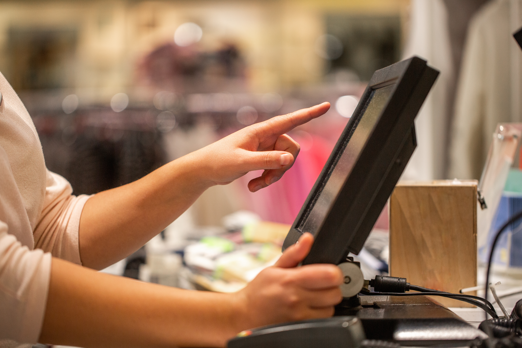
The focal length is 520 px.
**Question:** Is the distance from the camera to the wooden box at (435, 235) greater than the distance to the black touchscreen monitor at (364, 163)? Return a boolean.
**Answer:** True

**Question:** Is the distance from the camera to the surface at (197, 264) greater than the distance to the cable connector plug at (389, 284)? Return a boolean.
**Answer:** True

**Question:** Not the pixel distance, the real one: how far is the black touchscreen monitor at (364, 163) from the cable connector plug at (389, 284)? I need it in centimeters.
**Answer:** Roughly 22.8 centimeters in a straight line.

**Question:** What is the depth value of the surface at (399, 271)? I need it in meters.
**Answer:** 0.837 meters, roughly.

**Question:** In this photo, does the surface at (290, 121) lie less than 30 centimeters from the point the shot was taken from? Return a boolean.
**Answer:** False

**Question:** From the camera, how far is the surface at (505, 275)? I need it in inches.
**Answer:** It's 40.2 inches away.

